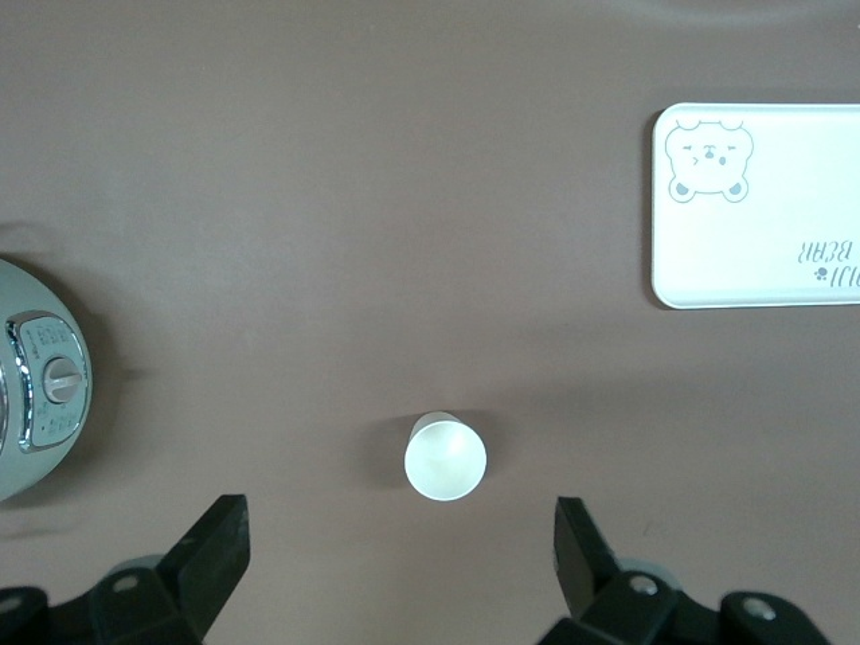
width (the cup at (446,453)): 8 centimetres
